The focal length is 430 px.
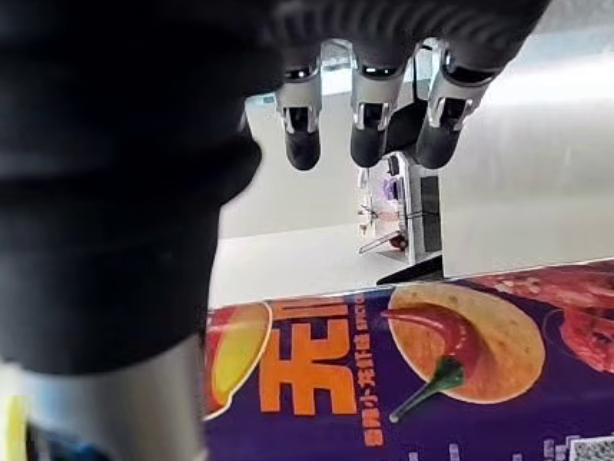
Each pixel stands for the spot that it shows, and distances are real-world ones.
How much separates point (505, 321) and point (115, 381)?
0.085 meters

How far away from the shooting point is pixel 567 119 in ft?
0.864

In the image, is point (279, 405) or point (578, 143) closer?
point (279, 405)

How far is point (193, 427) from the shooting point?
0.221 feet

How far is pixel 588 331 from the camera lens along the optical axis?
9.7 centimetres

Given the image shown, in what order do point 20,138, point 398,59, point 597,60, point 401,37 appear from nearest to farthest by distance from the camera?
1. point 20,138
2. point 401,37
3. point 398,59
4. point 597,60

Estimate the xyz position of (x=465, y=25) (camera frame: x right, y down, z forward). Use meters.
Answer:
(0.028, -0.036, 0.080)

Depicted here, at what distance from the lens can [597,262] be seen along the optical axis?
0.374ft

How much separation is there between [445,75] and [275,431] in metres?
0.117

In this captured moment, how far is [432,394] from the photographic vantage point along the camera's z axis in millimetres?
93

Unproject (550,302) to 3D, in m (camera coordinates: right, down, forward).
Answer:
(0.058, 0.017, 0.104)

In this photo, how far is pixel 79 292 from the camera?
2.00 inches

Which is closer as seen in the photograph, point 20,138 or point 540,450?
point 20,138

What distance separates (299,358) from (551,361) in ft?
0.181

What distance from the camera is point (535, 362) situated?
95 mm

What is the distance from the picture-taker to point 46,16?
0.133 feet

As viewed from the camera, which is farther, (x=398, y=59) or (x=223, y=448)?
(x=398, y=59)

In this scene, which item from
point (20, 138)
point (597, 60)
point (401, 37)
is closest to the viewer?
point (20, 138)

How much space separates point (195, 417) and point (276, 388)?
32mm

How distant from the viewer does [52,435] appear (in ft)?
0.192

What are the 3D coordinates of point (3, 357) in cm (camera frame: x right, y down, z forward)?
(-4.1, 1.7, 5.7)

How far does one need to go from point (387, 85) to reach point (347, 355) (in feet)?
0.336

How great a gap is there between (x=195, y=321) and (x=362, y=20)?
5.7cm
